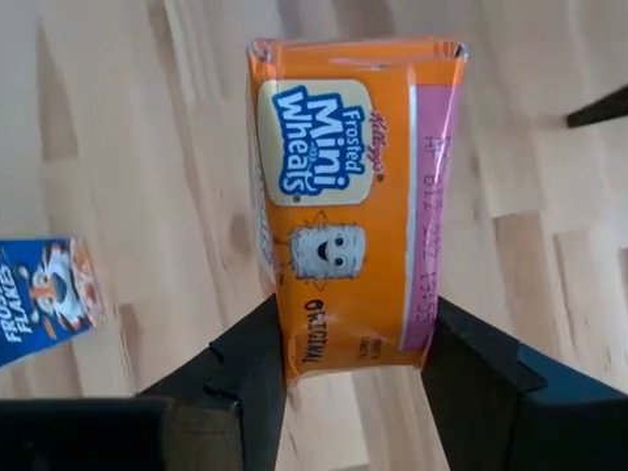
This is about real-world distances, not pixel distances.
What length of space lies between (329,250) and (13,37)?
404mm

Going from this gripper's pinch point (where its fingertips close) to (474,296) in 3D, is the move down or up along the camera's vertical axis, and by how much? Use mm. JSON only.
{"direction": "down", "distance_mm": 30}

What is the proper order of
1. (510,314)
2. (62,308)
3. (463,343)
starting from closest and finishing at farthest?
1. (463,343)
2. (62,308)
3. (510,314)

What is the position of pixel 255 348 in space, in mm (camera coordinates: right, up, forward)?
(-10, -20, 74)

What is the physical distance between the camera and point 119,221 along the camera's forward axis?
348 millimetres

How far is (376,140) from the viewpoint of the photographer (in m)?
0.076

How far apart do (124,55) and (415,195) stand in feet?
1.137

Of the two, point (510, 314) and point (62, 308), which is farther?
point (510, 314)

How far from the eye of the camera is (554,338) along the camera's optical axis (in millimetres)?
334

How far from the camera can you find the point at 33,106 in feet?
1.145

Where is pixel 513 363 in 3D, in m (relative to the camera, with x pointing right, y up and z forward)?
(0.032, -0.020, 0.067)

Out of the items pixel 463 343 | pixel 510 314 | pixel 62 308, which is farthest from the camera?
pixel 510 314

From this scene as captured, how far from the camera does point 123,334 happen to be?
34.9 cm

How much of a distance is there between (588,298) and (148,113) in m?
0.382

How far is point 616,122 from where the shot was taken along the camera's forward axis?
1.078ft

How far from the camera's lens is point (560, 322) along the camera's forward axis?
1.095ft

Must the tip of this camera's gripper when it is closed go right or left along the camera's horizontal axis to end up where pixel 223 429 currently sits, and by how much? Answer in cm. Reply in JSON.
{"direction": "left", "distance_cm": 2.3}

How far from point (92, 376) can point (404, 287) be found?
0.351 m

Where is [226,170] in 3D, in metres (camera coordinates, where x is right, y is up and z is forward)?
(-0.070, 0.052, 0.343)

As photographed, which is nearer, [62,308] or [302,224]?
[302,224]

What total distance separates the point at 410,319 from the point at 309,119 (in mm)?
44

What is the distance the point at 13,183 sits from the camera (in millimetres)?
351

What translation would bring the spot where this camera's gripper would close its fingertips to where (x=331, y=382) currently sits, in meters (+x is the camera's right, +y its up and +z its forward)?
(0.003, -0.100, 0.233)

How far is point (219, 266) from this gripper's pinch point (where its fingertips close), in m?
0.252

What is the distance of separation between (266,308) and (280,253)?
0.76 inches

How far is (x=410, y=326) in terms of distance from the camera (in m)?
0.087
